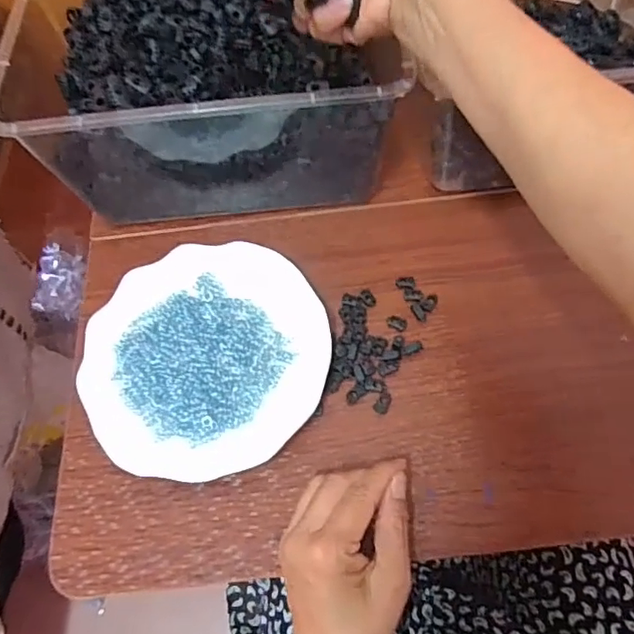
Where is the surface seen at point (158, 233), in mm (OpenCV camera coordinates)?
(-145, -78, 498)

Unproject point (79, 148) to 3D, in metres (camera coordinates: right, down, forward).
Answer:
(-0.182, -0.130, 0.411)

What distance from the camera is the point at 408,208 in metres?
0.471

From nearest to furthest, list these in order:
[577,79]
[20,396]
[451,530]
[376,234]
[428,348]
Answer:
[577,79] < [451,530] < [428,348] < [376,234] < [20,396]

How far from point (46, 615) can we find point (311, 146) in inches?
36.64

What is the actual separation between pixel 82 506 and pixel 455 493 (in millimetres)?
263

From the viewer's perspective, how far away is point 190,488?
15.68 inches

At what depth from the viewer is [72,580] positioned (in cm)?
37.5

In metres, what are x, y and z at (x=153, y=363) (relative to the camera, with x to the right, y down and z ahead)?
(-0.124, 0.034, 0.415)

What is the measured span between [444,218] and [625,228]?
0.719 feet

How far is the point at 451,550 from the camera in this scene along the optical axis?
370 millimetres

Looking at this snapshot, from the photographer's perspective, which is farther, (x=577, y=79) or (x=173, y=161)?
(x=173, y=161)

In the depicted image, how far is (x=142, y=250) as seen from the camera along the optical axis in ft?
1.634

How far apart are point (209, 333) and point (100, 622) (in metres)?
0.622

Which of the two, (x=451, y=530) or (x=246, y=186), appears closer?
(x=451, y=530)

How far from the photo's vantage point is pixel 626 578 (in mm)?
447

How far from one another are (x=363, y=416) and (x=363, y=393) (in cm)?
1.6

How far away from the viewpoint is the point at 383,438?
0.404 metres

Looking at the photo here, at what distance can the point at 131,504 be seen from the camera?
39.4 cm

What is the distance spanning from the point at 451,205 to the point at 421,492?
0.782 ft

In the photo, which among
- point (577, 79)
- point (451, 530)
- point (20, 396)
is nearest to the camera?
point (577, 79)

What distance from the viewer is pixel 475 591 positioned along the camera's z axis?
0.524 m

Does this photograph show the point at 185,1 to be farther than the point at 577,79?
Yes
